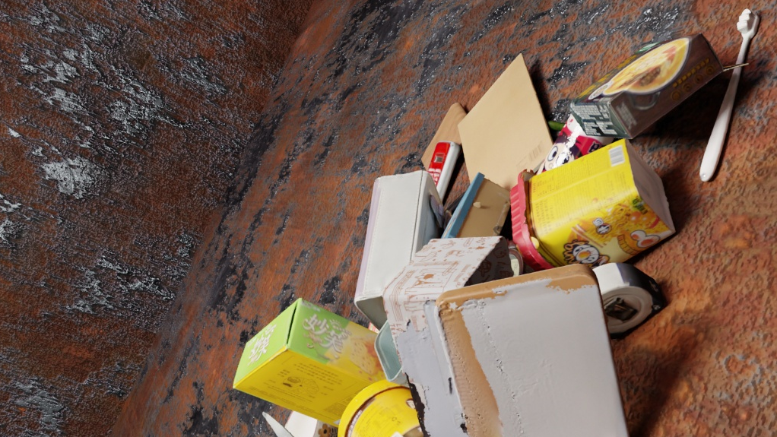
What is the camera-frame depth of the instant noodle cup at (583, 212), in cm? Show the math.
Edges: (513, 239), (664, 189)
Real size across the line of sight ≈ 15.4 cm
Apparent size = √((664 − 513)² + (239 − 189)²) = 159 px
Focal length ≈ 700 px
Depth = focal length × real size / apparent size = 700 × 15.4 / 159 = 67.8 cm
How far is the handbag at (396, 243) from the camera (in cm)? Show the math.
Edges: (409, 172), (381, 326)
Real size across the line of sight ≈ 20.6 cm
Apparent size = √((409 − 381)² + (326 − 172)²) = 157 px
Depth = focal length × real size / apparent size = 700 × 20.6 / 157 = 91.8 cm
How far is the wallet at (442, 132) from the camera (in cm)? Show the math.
Edges: (461, 105), (425, 168)
Real size across the line of sight ≈ 11.7 cm
Apparent size = √((461 − 425)² + (168 − 105)²) = 73 px
Depth = focal length × real size / apparent size = 700 × 11.7 / 73 = 112.2 cm
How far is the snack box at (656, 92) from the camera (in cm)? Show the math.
Edges: (583, 131), (707, 39)
Real size across the line of sight ≈ 14.7 cm
Apparent size = √((707 − 583)² + (131 − 39)²) = 154 px
Depth = focal length × real size / apparent size = 700 × 14.7 / 154 = 66.8 cm
